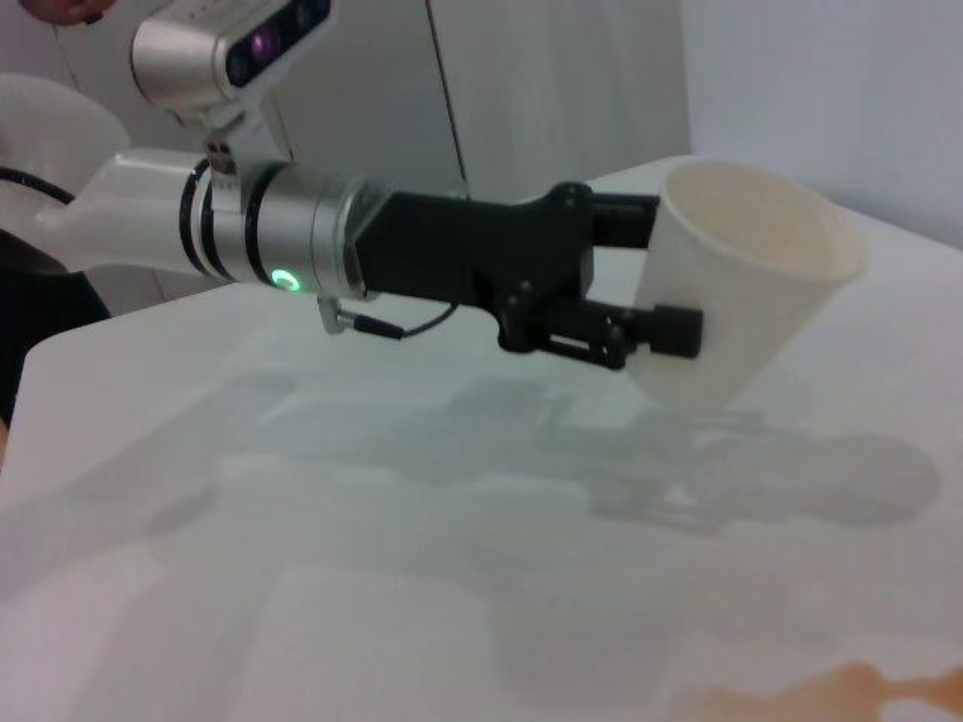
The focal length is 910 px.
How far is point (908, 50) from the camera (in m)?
0.594
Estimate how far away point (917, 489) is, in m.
0.407
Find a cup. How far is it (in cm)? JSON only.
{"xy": [730, 271], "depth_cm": 31.8}
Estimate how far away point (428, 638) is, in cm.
37.4
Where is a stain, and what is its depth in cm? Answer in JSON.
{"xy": [853, 692], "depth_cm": 32.1}
